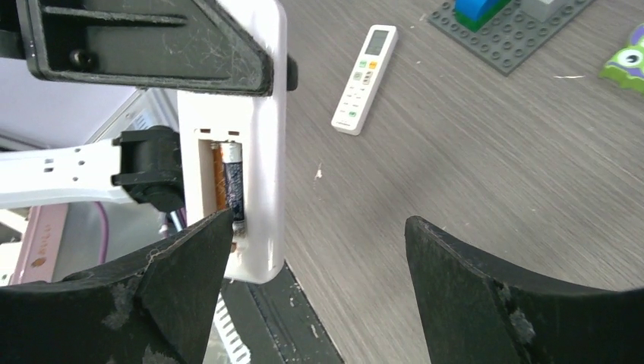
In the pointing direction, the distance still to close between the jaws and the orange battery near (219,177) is 1.9 centimetres.
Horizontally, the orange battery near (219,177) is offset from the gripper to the left.
